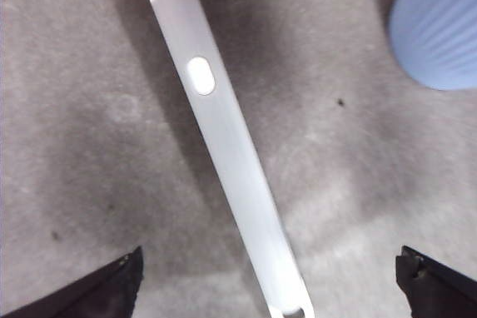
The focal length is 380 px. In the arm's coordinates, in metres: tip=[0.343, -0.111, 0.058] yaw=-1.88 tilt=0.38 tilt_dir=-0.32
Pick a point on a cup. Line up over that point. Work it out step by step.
Cup: at (466, 34)
Going straight down, the gripper lands at: (271, 246)
Offset right in the image ~ 0.060 m
Offset up in the image ~ 0.073 m
Image right, in the arm's axes = (cos(yaw), sin(yaw)) = (cos(-1.88), sin(-1.88)) = (-0.304, -0.953)
Image up, in the arm's axes = (-sin(yaw), cos(yaw)) = (0.953, -0.304)
Move = offset right * image right + offset up * image up = 0.060 * (-0.304, -0.953) + 0.073 * (0.953, -0.304) = (0.051, -0.079) m
Goal = tip + move = (0.343, -0.111) + (0.051, -0.079) = (0.394, -0.190) m
Length of the move = sqrt(0.051**2 + (-0.079)**2) = 0.094 m
Lined up already (within 0.02 m)? 0.094 >= 0.02, so no
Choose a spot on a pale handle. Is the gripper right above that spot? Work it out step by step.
Pale handle: at (232, 150)
Going straight down, the gripper lands at: (271, 246)
Offset right in the image ~ -0.017 m
Offset up in the image ~ 0.043 m
Image right, in the arm's axes = (cos(yaw), sin(yaw)) = (cos(-1.88), sin(-1.88)) = (-0.304, -0.953)
Image up, in the arm's axes = (-sin(yaw), cos(yaw)) = (0.953, -0.304)
Move = offset right * image right + offset up * image up = -0.017 * (-0.304, -0.953) + 0.043 * (0.953, -0.304) = (0.046, 0.003) m
Goal = tip + move = (0.343, -0.111) + (0.046, 0.003) = (0.389, -0.108) m
Length of the move = sqrt(0.046**2 + 0.003**2) = 0.046 m
Lined up (within 0.02 m)? 0.046 >= 0.02, so no
